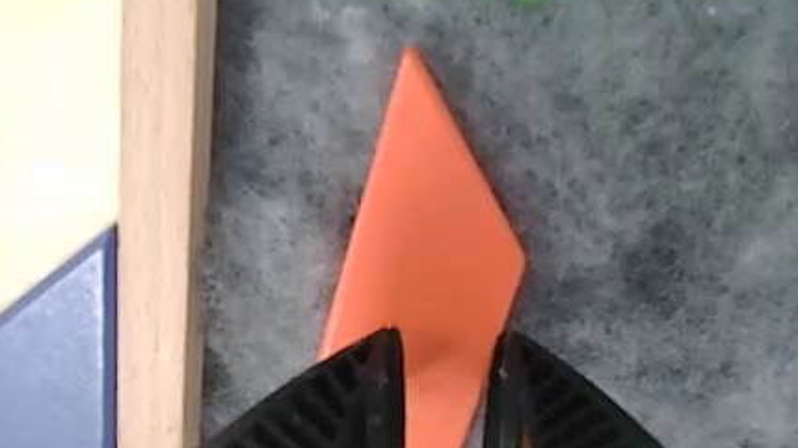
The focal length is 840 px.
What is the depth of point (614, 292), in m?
0.135
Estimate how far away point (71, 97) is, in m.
0.124
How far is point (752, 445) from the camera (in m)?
0.144
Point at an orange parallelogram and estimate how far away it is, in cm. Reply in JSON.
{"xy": [434, 244], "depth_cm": 12.6}
